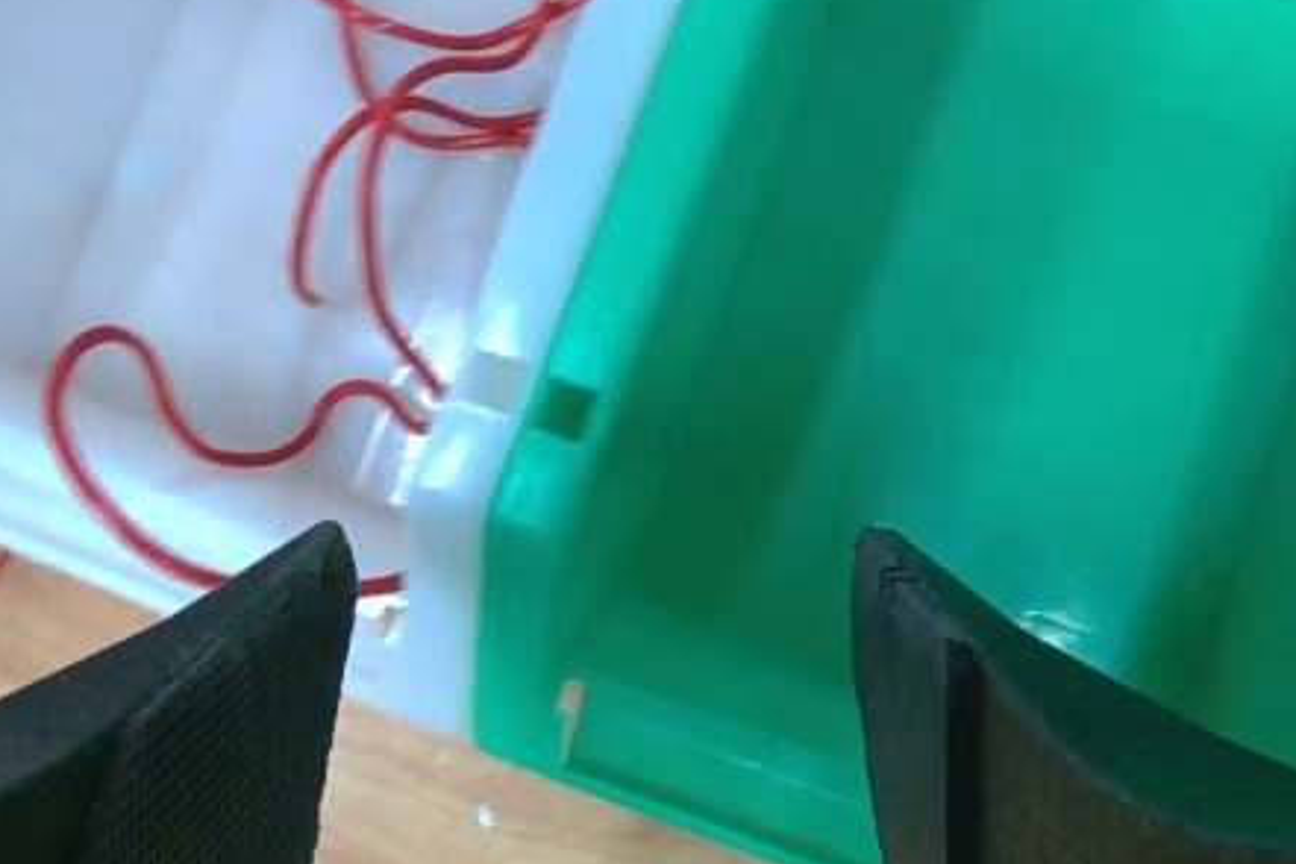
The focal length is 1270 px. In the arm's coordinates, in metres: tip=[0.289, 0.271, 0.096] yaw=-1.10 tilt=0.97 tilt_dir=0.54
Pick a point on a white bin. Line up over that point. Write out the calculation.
White bin: at (30, 95)
Spot straight below the gripper: (672, 548)
Error right in the picture ≈ -0.106 m
Error up in the picture ≈ 0.076 m
Picture right, in the arm's axes = (cos(yaw), sin(yaw)) = (cos(-1.10), sin(-1.10)) = (0.454, -0.891)
Picture up, in the arm's axes = (-sin(yaw), cos(yaw)) = (0.891, 0.454)
Move = error right × picture right + error up × picture up = -0.106 × (0.454, -0.891) + 0.076 × (0.891, 0.454) = (0.020, 0.129) m
Target = tip + move = (0.289, 0.271) + (0.020, 0.129) = (0.309, 0.400) m
Length of the move = √(0.020² + 0.129²) = 0.131 m
Lined up already (within 0.02 m)? 0.131 ≥ 0.02, so no
